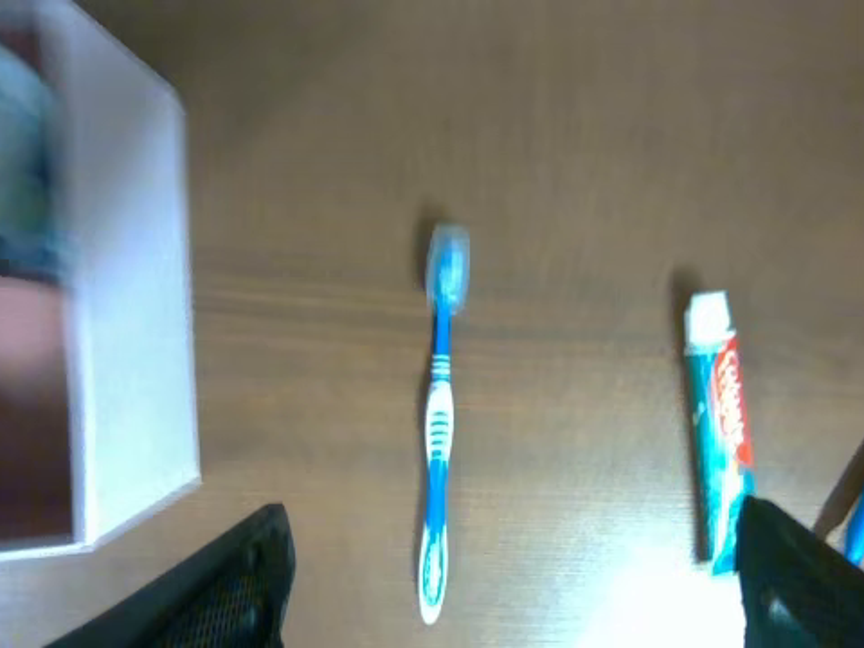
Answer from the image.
### Laying a cloth over one half of the frame, left or right, which half leaves the toothpaste tube uncovered?
Left

### When the toothpaste tube is dragged toward the photo's centre, which side of it trails, right or left?
Right

